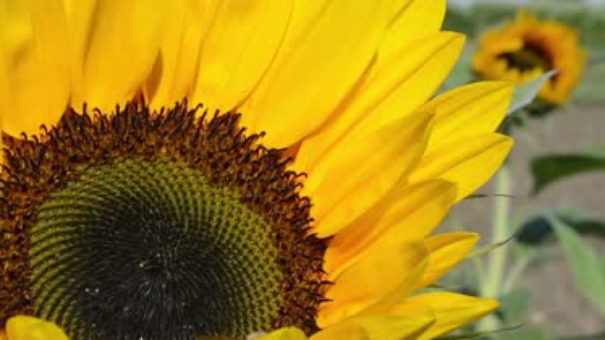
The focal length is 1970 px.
(1) Tell me if the surface at (80, 183) is farther away than the sunflower at (533, 55).
Solution: No
(2) Is the camera more than 2 metres away from the surface at (338, 130)?
Solution: No
(3) Depth to the surface at (222, 183), please. Report lengths in m.
Solution: 1.41
(4) What's the depth to the surface at (196, 154) (m)?
Solution: 1.42
